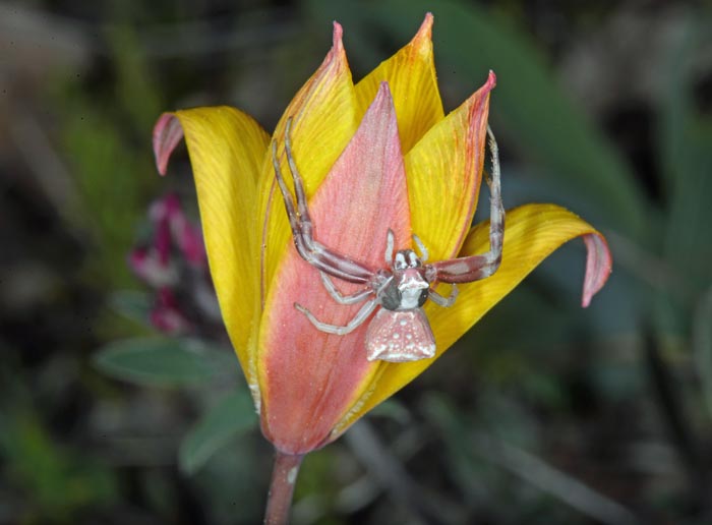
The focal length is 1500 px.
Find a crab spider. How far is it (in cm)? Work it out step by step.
Position in the image: (390, 280)
Edge pixels: (294, 243), (457, 294)
Apparent span = sqrt((457 - 294)^2 + (294 - 243)^2) = 171 px
Actual span: about 1.2 cm
Distance from the camera = focal length * actual span / apparent span = 1500 * 1.2 / 171 = 10.5 cm
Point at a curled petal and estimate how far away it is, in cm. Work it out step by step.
Position in the image: (225, 207)
Edge pixels: (206, 109), (255, 386)
Apparent span = sqrt((255 - 206)^2 + (386 - 109)^2) = 281 px
Actual span: about 2.1 cm
Distance from the camera = focal length * actual span / apparent span = 1500 * 2.1 / 281 = 11.2 cm
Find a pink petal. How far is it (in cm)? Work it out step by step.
Position in the image: (356, 233)
Edge pixels: (283, 450), (387, 86)
Apparent span = sqrt((387 - 283)^2 + (450 - 86)^2) = 379 px
Actual span: about 2.7 cm
Distance from the camera = focal length * actual span / apparent span = 1500 * 2.7 / 379 = 10.7 cm
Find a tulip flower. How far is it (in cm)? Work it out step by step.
Position in the image: (353, 214)
Edge pixels: (272, 511), (430, 18)
Apparent span = sqrt((430 - 272)^2 + (511 - 18)^2) = 518 px
Actual span: about 3.8 cm
Distance from the camera = focal length * actual span / apparent span = 1500 * 3.8 / 518 = 11.0 cm
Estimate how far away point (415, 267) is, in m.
0.105
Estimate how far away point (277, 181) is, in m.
0.106
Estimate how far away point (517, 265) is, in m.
0.111
